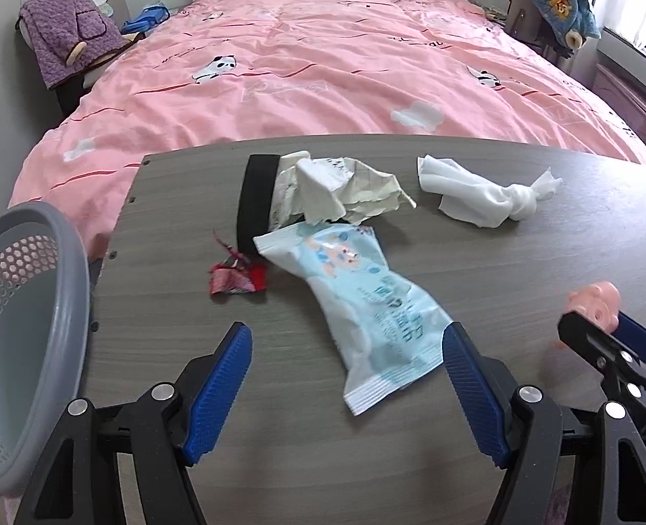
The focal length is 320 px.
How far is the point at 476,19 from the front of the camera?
3.606 feet

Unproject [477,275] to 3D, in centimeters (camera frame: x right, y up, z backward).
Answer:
(10.3, -0.9, -19.6)

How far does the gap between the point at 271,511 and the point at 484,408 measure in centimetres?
12.1

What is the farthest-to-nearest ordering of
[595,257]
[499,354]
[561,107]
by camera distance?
[561,107] → [595,257] → [499,354]

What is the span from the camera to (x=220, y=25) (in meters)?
0.768

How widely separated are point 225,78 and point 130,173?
254mm

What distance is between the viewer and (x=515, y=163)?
263mm

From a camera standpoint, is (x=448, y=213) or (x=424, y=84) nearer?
(x=448, y=213)

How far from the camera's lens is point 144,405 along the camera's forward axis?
2.76 inches

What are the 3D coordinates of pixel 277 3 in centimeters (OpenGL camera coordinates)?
(-21.7, 107.7, -99.9)

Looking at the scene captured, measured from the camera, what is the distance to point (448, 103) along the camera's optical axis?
1.409 ft

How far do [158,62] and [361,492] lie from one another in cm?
90.3

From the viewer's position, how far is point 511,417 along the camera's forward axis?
66mm

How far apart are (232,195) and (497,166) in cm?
23.6

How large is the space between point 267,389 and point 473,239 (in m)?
0.171

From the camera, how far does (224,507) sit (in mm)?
123

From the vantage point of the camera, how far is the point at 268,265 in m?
0.201

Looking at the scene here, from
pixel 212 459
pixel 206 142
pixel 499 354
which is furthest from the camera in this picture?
pixel 206 142

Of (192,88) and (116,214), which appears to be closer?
(116,214)

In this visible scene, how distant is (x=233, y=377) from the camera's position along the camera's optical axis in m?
0.100

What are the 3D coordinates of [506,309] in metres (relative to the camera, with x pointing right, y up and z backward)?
(0.119, -0.032, -0.181)

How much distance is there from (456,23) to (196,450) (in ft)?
4.338

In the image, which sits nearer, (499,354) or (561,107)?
(499,354)
